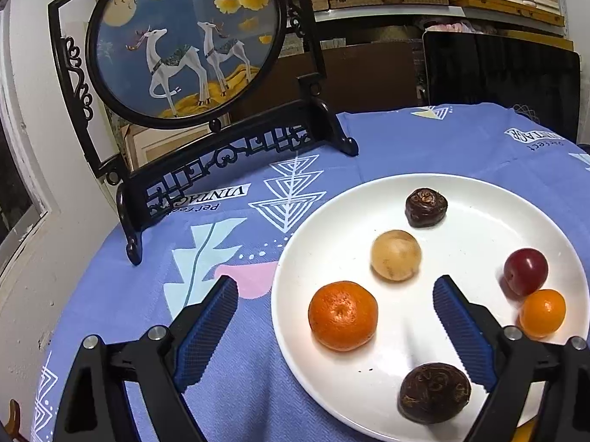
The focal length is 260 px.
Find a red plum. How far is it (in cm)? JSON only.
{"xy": [525, 271], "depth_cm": 15.6}
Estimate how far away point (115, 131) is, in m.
1.00
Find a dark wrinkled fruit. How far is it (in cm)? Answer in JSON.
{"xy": [425, 208], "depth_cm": 24.7}
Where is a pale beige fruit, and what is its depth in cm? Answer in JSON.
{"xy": [395, 255], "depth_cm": 19.5}
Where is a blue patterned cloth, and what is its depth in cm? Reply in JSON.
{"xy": [424, 140], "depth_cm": 42.5}
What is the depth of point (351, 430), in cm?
12.2
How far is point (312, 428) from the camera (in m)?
0.13
